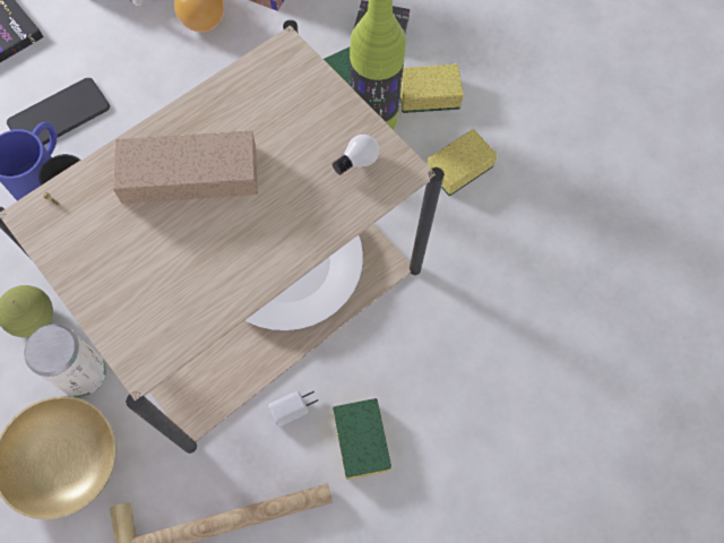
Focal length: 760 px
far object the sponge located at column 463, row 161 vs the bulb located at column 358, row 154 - the sponge
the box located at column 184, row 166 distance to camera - 80.0 centimetres
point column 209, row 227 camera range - 81.2 centimetres
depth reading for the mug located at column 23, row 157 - 113.5 centimetres
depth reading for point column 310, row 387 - 103.6 centimetres
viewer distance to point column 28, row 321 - 100.5 centimetres
